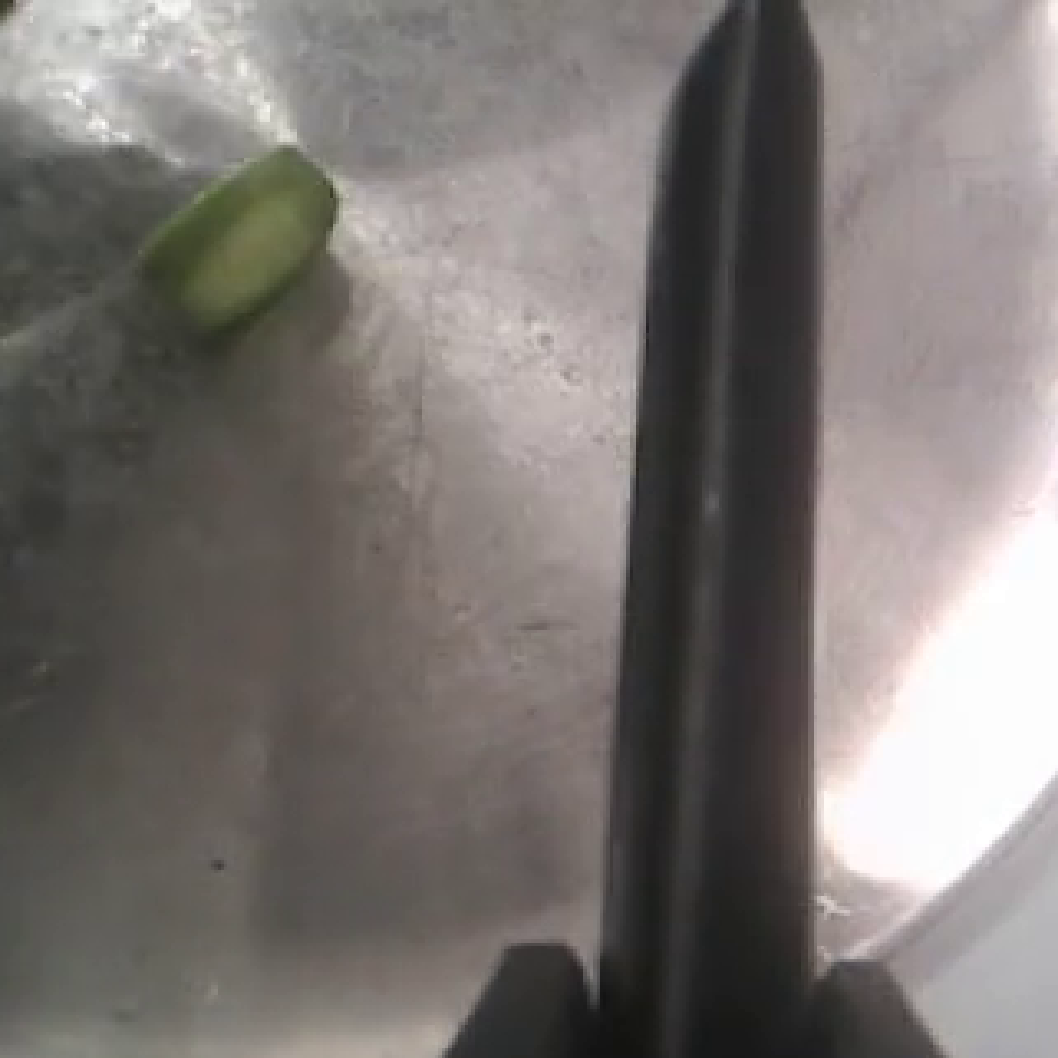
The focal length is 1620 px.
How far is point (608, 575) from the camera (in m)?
0.216
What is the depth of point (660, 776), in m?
0.114
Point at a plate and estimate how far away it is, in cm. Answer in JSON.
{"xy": [136, 690], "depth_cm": 20.6}
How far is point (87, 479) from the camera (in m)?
0.208
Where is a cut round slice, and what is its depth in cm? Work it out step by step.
Pixel: (245, 238)
Endpoints: (171, 302), (326, 173)
Span in the image = √((326 − 171)² + (302 − 173)²) = 202 px
Real span ≈ 2.5 cm
Distance = focal length × real span / span in the image = 1620 × 2.5 / 202 = 20.0 cm
